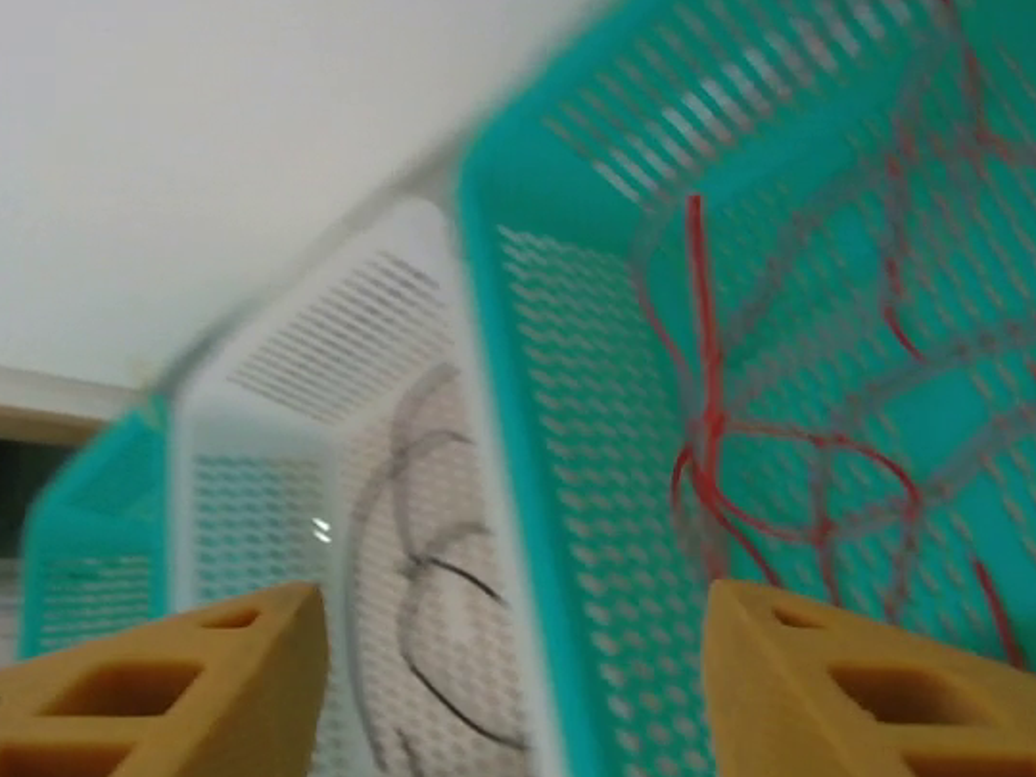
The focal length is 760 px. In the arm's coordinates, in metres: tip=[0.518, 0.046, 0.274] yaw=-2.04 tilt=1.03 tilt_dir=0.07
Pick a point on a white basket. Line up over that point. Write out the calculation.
White basket: pixel (282, 415)
Where the gripper would land: (978, 624)
Offset right in the image ≈ -0.382 m
Offset up in the image ≈ 0.135 m
Image right, in the arm's axes = (cos(yaw), sin(yaw)) = (cos(-2.04), sin(-2.04)) = (-0.452, -0.892)
Image up, in the arm's axes = (-sin(yaw), cos(yaw)) = (0.892, -0.452)
Move = offset right · image right + offset up · image up = -0.382 · (-0.452, -0.892) + 0.135 · (0.892, -0.452) = (0.293, 0.280) m
New position = tip + move = (0.518, 0.046) + (0.293, 0.280) = (0.811, 0.326) m
Length of the move = √(0.293² + 0.280²) = 0.405 m
Lined up before the move (within 0.02 m)? 0.405 ≥ 0.02, so no
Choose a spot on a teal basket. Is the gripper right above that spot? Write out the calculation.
Teal basket: pixel (766, 71)
Where the gripper would land: (978, 624)
Offset right in the image ≈ -0.030 m
Offset up in the image ≈ 0.227 m
Image right, in the arm's axes = (cos(yaw), sin(yaw)) = (cos(-2.04), sin(-2.04)) = (-0.452, -0.892)
Image up, in the arm's axes = (-sin(yaw), cos(yaw)) = (0.892, -0.452)
Move = offset right · image right + offset up · image up = -0.030 · (-0.452, -0.892) + 0.227 · (0.892, -0.452) = (0.216, -0.076) m
New position = tip + move = (0.518, 0.046) + (0.216, -0.076) = (0.734, -0.030) m
Length of the move = √(0.216² + (-0.076)²) = 0.229 m
Lined up (within 0.02 m)? 0.229 ≥ 0.02, so no
